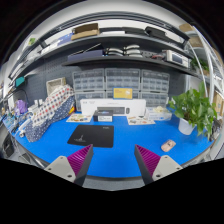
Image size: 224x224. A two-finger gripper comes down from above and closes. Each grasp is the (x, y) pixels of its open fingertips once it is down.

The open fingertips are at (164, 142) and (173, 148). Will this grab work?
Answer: Yes

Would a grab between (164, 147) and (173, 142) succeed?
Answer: No

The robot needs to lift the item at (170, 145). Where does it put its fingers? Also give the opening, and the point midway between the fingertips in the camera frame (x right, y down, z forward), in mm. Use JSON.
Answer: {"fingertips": [[164, 142], [173, 149]], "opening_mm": 70, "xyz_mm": [305, 185, 373]}

